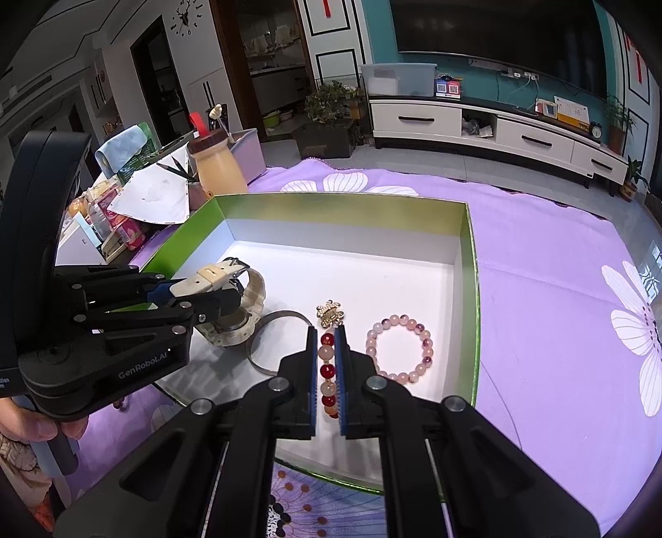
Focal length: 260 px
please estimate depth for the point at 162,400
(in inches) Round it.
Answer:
Estimated at 7 in.
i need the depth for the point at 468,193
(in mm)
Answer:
Around 324 mm.
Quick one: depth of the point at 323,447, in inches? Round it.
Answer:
About 6 in from the camera.
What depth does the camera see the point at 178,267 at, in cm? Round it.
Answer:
It's roughly 24 cm from the lens.
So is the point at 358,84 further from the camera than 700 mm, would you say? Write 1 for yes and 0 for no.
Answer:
1
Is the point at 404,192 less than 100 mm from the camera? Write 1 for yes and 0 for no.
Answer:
0
